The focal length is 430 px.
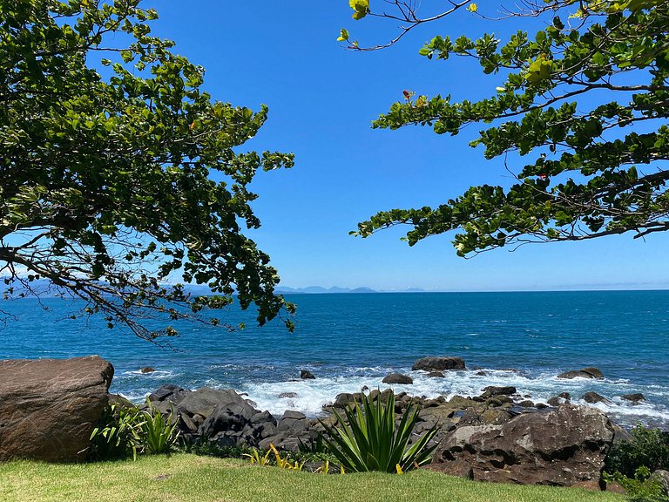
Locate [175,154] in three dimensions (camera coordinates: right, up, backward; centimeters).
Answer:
(-216, 131, -580)

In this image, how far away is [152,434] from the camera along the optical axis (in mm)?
9055

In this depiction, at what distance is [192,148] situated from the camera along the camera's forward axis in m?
6.08

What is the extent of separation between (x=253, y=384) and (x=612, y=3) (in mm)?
30576

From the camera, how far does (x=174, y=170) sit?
19.0 ft

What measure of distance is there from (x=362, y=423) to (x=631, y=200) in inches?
249

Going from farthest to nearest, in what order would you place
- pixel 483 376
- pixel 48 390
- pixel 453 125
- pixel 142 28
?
pixel 483 376, pixel 48 390, pixel 142 28, pixel 453 125

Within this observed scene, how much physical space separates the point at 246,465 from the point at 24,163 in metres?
6.35

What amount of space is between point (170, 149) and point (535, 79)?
4450 millimetres

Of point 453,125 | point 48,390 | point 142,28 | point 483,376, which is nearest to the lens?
point 453,125

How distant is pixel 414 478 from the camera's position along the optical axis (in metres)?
7.54

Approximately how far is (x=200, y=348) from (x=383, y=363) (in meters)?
21.9

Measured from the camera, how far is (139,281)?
29.4 feet

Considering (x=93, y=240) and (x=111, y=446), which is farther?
(x=111, y=446)

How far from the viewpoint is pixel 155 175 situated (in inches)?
225

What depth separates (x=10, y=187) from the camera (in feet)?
19.6

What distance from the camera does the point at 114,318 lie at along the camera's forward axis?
9891 mm

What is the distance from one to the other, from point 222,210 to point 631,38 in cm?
537

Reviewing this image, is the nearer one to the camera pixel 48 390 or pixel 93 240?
pixel 93 240

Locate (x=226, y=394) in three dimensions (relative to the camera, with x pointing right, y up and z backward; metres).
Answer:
(-5.60, -7.40, -22.08)

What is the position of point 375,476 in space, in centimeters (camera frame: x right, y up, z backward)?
(72, -401, -761)

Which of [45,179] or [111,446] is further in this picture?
[111,446]

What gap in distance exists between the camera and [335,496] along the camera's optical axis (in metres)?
6.23
